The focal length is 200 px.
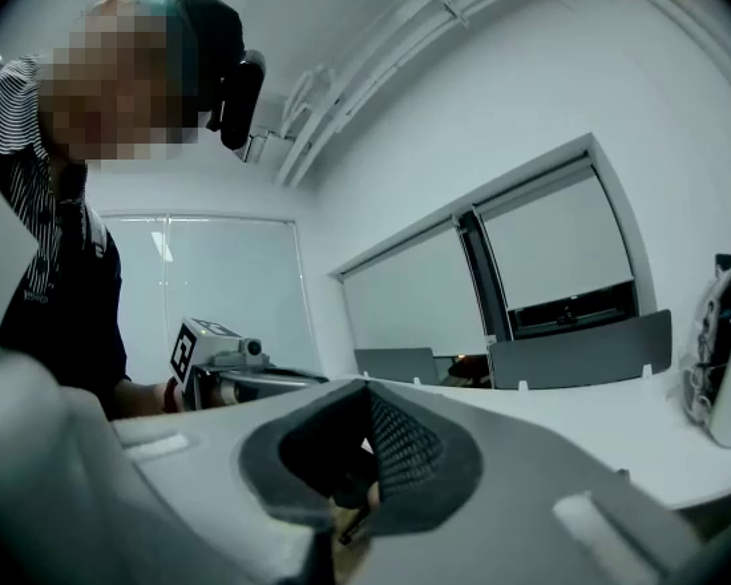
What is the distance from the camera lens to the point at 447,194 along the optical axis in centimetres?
102.9

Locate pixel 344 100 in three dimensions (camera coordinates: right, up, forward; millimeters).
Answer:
(-163, 1474, 1157)

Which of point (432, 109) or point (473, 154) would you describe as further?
point (432, 109)

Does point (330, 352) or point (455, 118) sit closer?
point (455, 118)

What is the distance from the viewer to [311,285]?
193.6 centimetres

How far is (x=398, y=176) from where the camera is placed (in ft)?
4.19

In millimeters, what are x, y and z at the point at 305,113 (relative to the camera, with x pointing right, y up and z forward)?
(-601, 1743, 1498)

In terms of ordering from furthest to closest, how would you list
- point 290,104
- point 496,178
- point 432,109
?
point 290,104 > point 432,109 > point 496,178

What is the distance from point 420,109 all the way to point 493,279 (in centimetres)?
125.9

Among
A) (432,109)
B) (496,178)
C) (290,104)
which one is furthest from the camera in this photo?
(290,104)

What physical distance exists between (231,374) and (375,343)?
5.582 feet

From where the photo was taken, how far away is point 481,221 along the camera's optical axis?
105.6 cm

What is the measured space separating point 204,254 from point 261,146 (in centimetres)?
122.4

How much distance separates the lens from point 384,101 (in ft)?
4.18

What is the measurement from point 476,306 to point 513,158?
0.83 metres

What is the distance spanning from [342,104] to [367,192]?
2.466 feet

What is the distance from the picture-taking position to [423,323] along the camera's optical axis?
55.14 inches

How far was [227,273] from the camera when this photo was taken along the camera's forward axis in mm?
1488

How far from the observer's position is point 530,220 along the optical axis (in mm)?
854

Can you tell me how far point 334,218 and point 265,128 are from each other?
124.5 centimetres

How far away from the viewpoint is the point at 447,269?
1230mm

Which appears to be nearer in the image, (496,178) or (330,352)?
(496,178)

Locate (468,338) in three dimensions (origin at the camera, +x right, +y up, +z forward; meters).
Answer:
(0.639, -0.291, 1.158)
